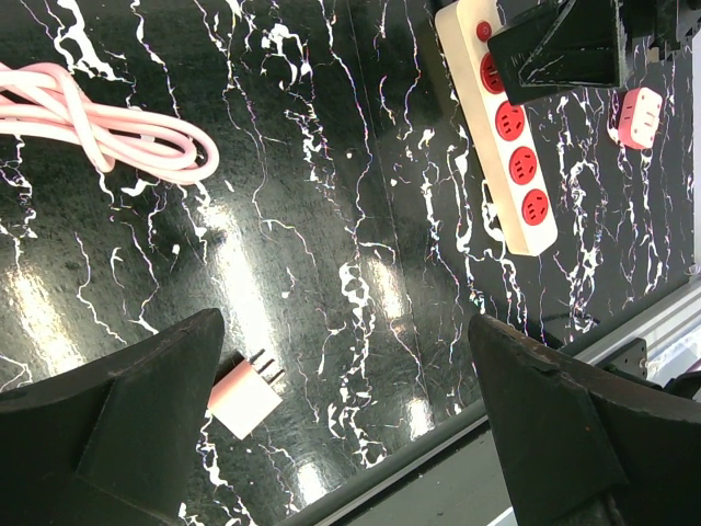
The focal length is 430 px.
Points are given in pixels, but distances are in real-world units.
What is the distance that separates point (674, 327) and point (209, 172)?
712 millimetres

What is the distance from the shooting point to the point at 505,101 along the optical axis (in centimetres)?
38.5

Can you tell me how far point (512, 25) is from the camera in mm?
318

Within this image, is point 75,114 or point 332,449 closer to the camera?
point 75,114

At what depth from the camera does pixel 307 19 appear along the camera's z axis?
32.1 cm

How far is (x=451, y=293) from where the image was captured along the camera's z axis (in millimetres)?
428

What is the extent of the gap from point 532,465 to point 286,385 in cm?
28.1

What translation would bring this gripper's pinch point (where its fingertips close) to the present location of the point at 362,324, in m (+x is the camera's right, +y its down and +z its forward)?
(0.011, 0.033, 0.234)

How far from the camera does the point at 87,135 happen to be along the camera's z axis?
9.00 inches

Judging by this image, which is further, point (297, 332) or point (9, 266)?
point (297, 332)

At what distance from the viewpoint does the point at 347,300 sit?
0.373 metres

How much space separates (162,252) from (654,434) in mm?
297

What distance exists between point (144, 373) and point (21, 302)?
0.768 feet

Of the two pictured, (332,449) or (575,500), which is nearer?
(575,500)

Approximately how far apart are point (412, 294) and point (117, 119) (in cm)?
27.4

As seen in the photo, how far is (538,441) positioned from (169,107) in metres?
0.292

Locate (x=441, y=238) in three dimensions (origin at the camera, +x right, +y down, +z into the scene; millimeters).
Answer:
(86, -28, 412)

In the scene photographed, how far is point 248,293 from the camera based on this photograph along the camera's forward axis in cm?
33.1

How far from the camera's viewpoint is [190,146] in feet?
0.866

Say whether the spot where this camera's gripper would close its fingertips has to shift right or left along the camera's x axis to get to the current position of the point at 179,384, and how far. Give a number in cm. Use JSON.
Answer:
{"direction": "left", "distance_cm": 4.4}

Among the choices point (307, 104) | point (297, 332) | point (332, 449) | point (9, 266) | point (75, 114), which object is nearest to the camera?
point (75, 114)

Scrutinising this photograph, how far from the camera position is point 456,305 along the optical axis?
0.433 metres

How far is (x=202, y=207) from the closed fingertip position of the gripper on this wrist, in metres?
0.199

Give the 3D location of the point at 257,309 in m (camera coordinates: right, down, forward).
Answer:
(-0.074, 0.033, 0.336)

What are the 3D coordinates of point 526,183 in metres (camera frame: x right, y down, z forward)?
(0.169, -0.081, 0.412)

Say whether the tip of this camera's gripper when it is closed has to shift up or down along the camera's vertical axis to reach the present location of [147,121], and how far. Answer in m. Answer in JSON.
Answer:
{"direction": "up", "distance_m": 0.110}

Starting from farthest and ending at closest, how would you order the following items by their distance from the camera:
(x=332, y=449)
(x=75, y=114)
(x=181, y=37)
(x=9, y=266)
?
1. (x=332, y=449)
2. (x=181, y=37)
3. (x=9, y=266)
4. (x=75, y=114)
